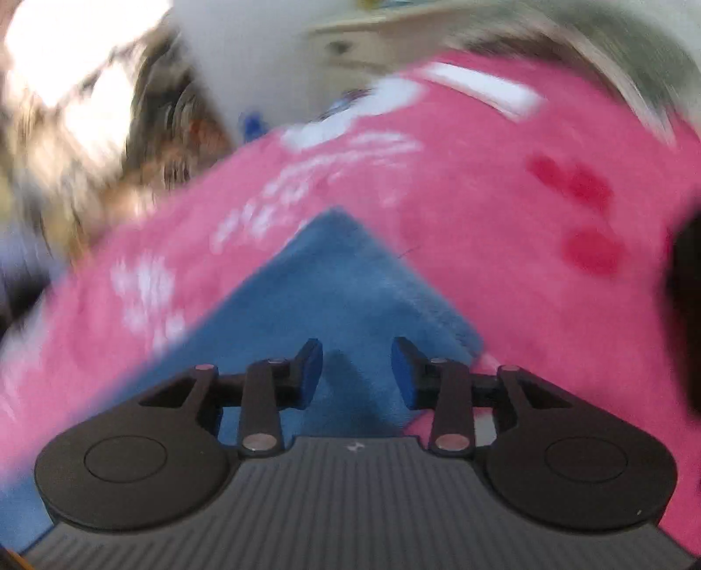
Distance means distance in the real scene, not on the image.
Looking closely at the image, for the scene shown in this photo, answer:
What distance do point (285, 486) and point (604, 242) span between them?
0.713 feet

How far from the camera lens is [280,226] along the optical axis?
0.261 m

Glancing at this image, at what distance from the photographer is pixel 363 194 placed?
0.260m

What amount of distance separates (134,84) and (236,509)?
170.5 cm

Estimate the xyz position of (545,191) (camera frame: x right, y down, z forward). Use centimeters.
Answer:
(14.0, -6.9, 20.8)

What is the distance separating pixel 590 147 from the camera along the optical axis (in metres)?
0.223

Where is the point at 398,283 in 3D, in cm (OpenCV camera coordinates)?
(2.2, 0.0, 17.2)

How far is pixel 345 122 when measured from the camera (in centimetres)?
35.3

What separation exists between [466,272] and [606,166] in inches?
6.79

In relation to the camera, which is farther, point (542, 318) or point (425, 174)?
point (425, 174)

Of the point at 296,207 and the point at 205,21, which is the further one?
the point at 205,21

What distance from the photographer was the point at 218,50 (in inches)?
32.08

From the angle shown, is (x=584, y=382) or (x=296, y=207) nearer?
(x=584, y=382)

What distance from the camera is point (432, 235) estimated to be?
21.2 cm

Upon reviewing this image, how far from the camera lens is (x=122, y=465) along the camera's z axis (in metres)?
0.042

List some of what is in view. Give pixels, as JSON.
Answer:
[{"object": "jeans", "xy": [333, 281]}, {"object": "blanket", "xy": [504, 211]}]

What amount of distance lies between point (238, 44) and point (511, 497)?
122.6 cm

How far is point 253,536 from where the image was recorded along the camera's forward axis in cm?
3.4
